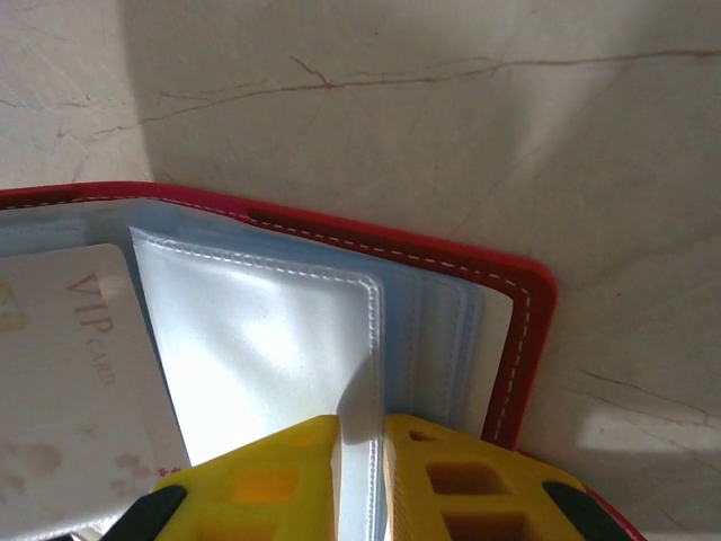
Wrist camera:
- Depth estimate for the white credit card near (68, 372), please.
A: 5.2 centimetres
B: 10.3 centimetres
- B
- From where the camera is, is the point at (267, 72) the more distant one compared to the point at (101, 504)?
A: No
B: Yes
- A
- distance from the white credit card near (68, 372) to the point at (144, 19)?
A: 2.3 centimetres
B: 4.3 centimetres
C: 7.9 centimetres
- C
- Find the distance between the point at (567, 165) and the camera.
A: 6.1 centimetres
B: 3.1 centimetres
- A
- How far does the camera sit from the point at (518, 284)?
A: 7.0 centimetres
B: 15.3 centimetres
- A
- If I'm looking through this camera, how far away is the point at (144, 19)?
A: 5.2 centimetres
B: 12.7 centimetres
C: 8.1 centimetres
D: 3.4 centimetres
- C
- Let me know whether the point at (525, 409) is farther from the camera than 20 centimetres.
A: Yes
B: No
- B
